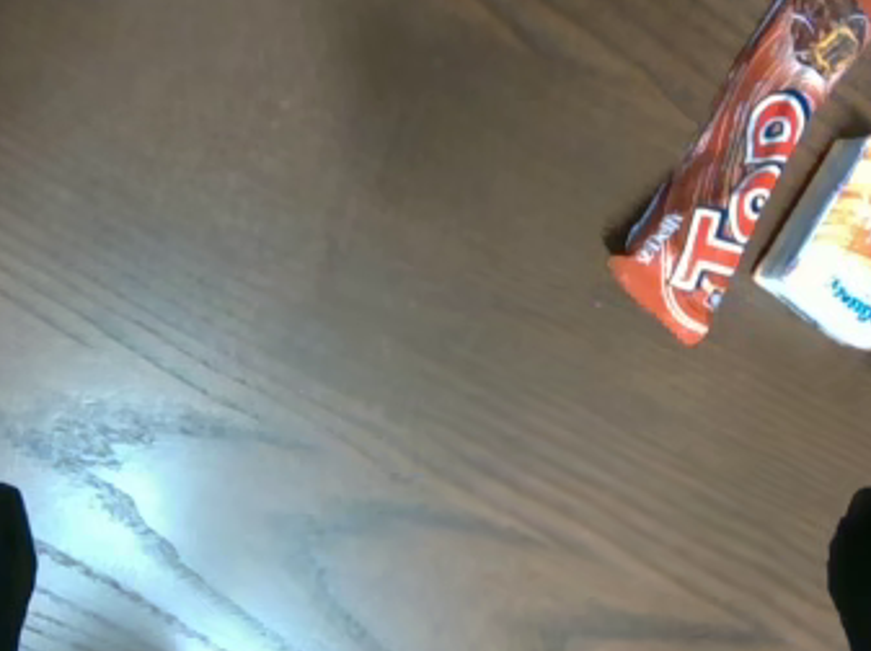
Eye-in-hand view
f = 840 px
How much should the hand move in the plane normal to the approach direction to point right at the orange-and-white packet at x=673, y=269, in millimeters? right 96 mm; down 85 mm
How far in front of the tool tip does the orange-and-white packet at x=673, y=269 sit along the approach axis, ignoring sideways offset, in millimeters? 221 mm
